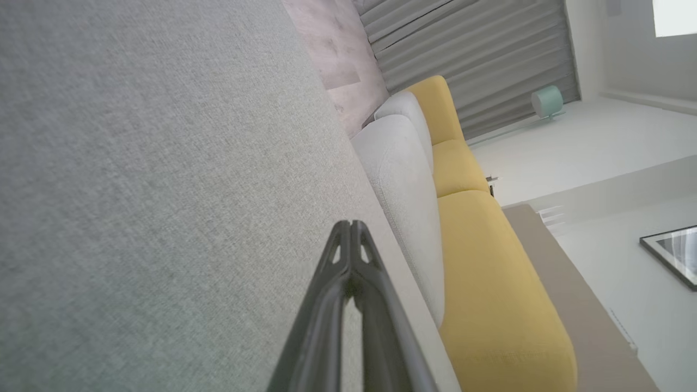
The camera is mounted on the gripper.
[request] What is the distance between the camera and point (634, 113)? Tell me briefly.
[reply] Point (634, 113) is at a depth of 84.4in.
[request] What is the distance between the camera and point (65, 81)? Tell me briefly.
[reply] Point (65, 81) is at a depth of 4.1in.
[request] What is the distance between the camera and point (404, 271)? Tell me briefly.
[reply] Point (404, 271) is at a depth of 17.4in.
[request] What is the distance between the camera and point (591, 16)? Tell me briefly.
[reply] Point (591, 16) is at a depth of 100.1in.
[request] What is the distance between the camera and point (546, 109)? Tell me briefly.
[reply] Point (546, 109) is at a depth of 103.2in.
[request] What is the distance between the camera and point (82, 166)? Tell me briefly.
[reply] Point (82, 166) is at a depth of 4.0in.
